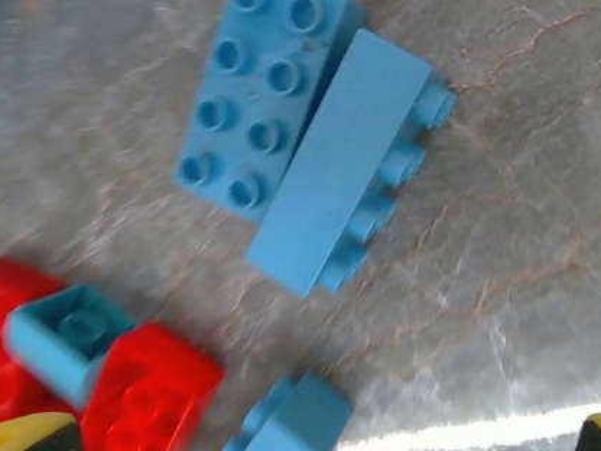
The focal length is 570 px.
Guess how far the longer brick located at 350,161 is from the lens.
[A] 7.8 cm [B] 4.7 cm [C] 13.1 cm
C
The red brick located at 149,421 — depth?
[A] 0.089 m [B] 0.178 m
B
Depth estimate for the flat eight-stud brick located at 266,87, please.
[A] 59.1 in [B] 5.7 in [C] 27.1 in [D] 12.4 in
B
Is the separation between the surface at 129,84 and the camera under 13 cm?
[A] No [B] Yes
A
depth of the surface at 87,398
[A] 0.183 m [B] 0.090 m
A
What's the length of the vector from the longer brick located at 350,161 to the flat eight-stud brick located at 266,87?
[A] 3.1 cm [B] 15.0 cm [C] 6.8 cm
A
